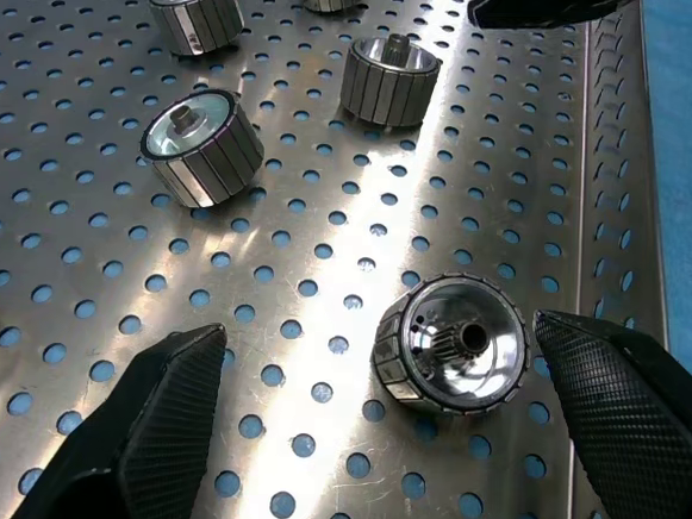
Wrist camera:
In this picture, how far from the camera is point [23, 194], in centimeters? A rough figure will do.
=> 15cm.
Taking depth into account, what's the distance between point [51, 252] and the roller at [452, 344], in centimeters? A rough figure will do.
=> 12cm.
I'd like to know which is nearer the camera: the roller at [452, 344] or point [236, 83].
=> The roller at [452, 344].
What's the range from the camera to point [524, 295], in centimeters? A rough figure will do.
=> 15cm.
